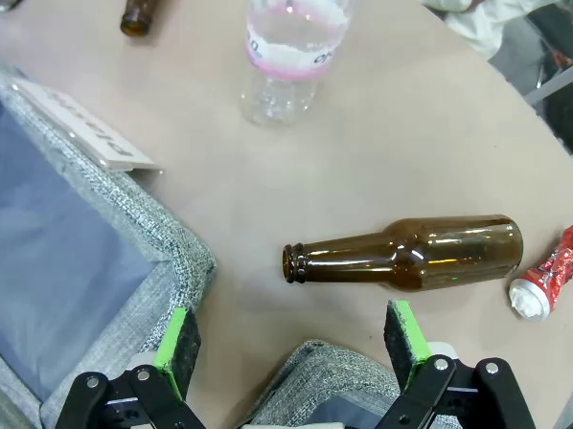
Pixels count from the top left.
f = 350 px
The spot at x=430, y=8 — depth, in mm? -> It's about 383 mm away.
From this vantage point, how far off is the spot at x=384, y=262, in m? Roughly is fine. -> Roughly 0.23 m from the viewpoint.
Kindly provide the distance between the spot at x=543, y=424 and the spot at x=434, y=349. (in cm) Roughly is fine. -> approx 37 cm
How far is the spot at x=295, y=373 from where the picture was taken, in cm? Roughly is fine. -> Somewhere near 23 cm.
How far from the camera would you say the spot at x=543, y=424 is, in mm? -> 274 mm, roughly.
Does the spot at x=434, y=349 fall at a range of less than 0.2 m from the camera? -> Yes
